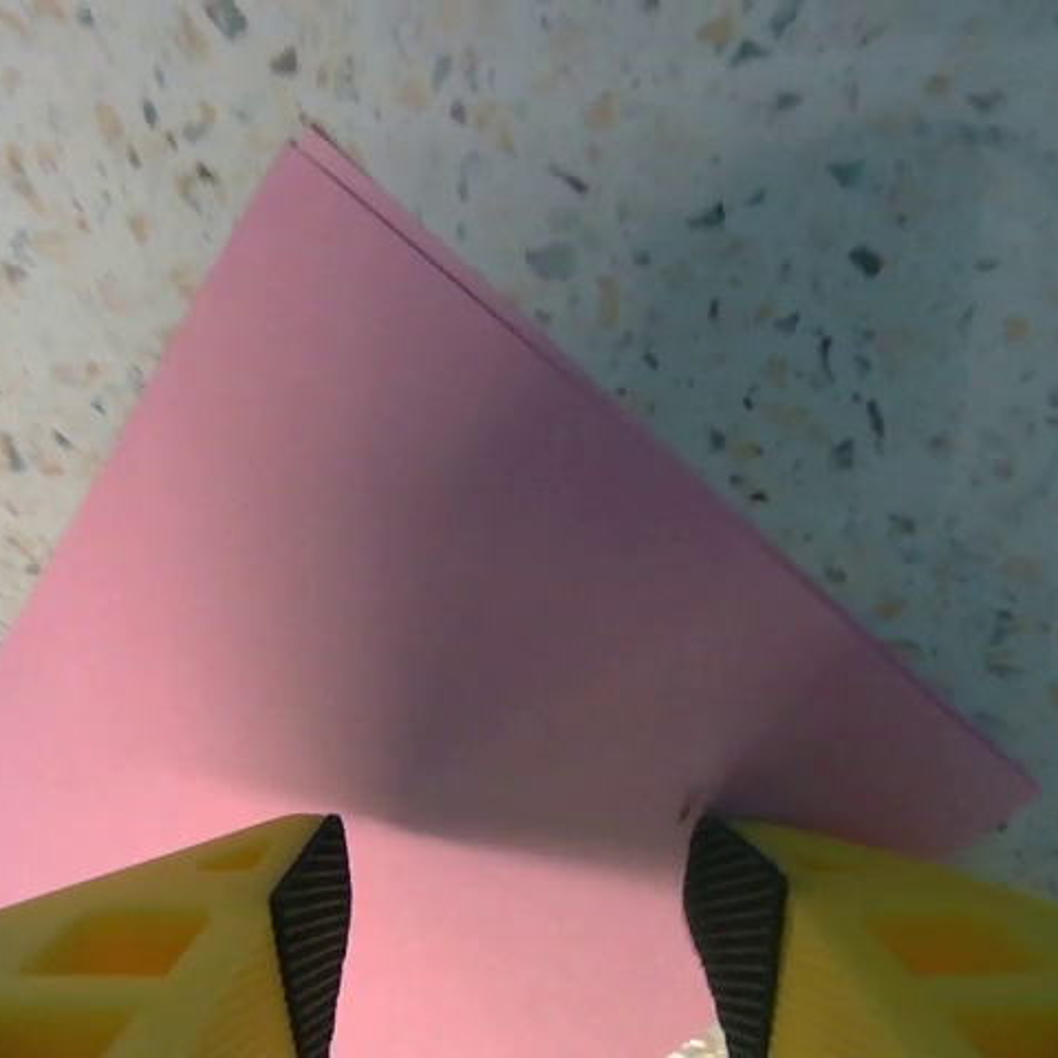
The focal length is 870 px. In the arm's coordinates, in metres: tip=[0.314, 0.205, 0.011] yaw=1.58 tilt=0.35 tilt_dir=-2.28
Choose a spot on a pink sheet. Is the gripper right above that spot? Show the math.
Pink sheet: at (378, 574)
Where the gripper would land: (539, 837)
Error right in the picture ≈ -0.018 m
Error up in the picture ≈ 0.029 m
Picture right, in the arm's axes = (cos(yaw), sin(yaw)) = (cos(1.58), sin(1.58)) = (-0.009, 1.000)
Picture up, in the arm's axes = (-sin(yaw), cos(yaw)) = (-1.000, -0.009)
Move = error right × picture right + error up × picture up = -0.018 × (-0.009, 1.000) + 0.029 × (-1.000, -0.009) = (-0.029, -0.018) m
Target = tip + move = (0.314, 0.205) + (-0.029, -0.018) = (0.285, 0.187) m
Distance to move = √((-0.029)² + (-0.018)²) = 0.034 m
Lined up (within 0.02 m)? 0.034 ≥ 0.02, so no
